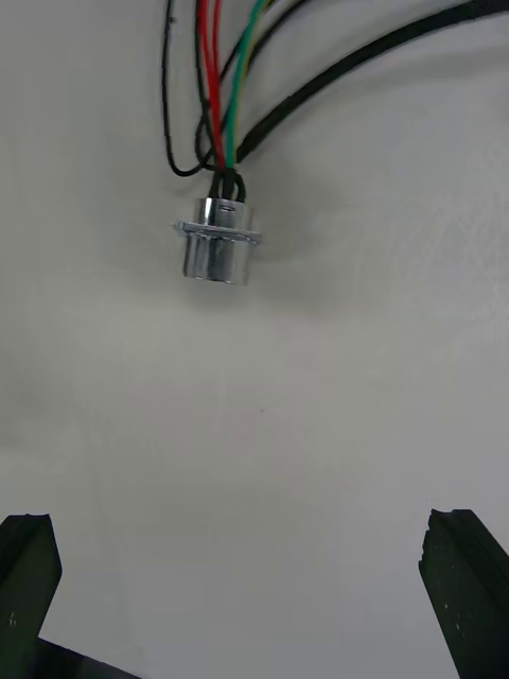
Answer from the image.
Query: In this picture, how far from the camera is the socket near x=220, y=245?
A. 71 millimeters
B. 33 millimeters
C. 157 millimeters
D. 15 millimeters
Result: C
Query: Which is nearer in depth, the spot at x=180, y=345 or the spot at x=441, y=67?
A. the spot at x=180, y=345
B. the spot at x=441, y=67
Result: B
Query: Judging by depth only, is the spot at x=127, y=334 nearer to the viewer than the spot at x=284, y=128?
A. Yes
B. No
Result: B
